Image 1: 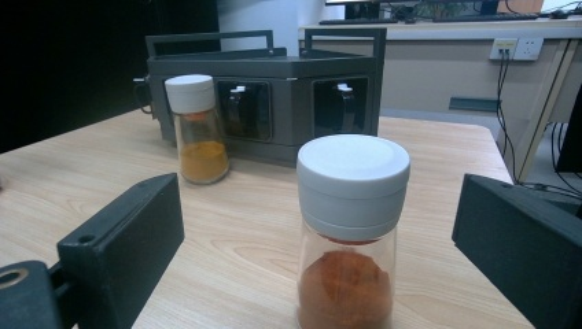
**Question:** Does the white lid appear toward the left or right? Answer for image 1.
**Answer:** Left.

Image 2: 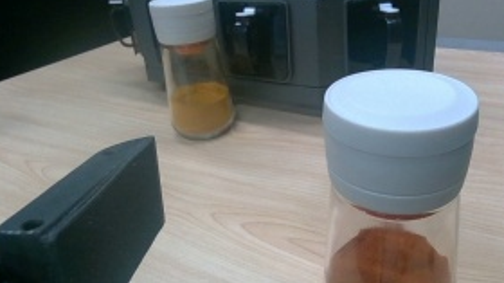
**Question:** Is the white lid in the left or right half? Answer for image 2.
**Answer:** Right.

